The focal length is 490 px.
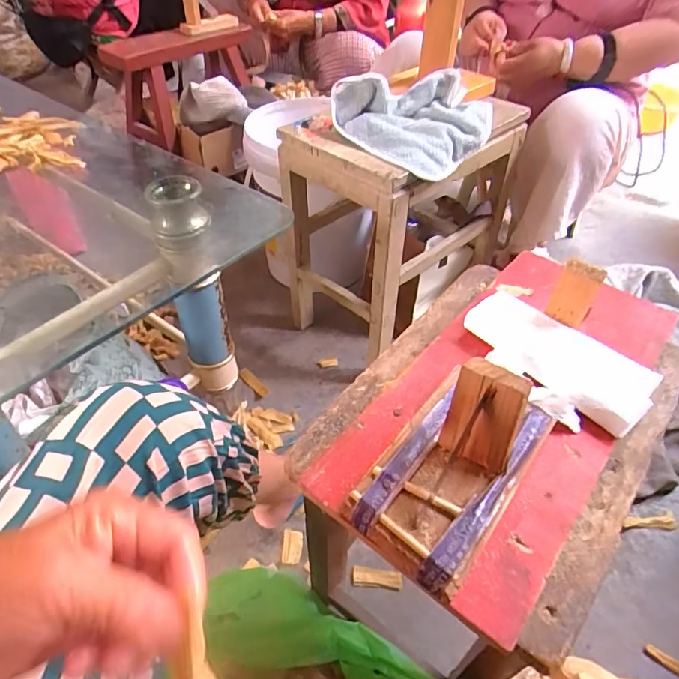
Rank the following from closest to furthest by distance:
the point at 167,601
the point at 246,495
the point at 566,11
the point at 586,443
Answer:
the point at 167,601 → the point at 586,443 → the point at 246,495 → the point at 566,11

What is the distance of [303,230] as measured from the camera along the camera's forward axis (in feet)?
3.045

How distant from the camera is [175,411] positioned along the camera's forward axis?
1.366 ft

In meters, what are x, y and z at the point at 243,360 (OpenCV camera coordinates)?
(-0.196, 0.042, 1.001)

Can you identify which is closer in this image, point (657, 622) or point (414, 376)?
point (414, 376)

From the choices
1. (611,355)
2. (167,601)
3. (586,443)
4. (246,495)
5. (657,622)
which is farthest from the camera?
(657,622)

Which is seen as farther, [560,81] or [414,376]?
[560,81]

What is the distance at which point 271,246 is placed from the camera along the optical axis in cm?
111.7

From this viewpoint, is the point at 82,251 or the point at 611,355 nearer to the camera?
the point at 611,355

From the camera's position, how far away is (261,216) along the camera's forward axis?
58.5cm

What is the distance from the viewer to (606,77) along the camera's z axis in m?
0.893

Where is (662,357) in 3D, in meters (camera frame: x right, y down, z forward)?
(0.301, 0.016, 0.458)

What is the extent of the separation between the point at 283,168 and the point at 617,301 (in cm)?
54.6

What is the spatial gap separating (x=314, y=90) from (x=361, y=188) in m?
0.736

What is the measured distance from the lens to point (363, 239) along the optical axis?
109.2 cm

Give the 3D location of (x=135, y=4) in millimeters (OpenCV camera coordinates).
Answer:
(-650, -1067, 1566)

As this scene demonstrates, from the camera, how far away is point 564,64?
888mm

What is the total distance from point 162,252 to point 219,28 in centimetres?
90.3

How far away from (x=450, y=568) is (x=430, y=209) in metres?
0.906

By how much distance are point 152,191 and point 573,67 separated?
76.7 centimetres

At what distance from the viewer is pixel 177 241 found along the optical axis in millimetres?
656

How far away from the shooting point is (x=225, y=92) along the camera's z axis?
1.187 m

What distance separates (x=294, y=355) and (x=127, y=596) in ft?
2.763
